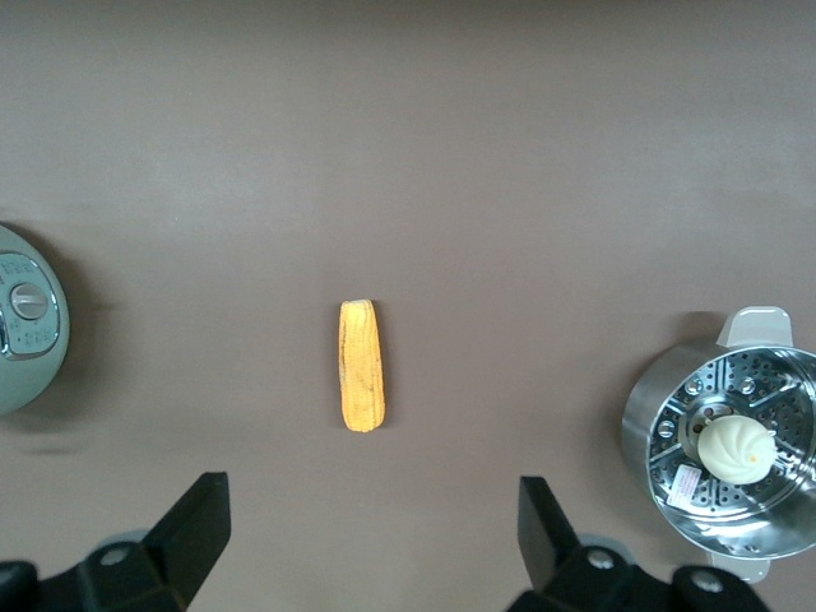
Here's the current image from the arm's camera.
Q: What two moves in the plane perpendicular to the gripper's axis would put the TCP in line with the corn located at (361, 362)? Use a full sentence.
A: Aligning the claw with the corn located at (361, 362) in the gripper's frame takes 4.2 centimeters left and 4.9 centimeters down.
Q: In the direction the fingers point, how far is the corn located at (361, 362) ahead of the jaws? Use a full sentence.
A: The forward offset of the corn located at (361, 362) from the gripper's fingertips along the approach axis is 39.7 centimeters.
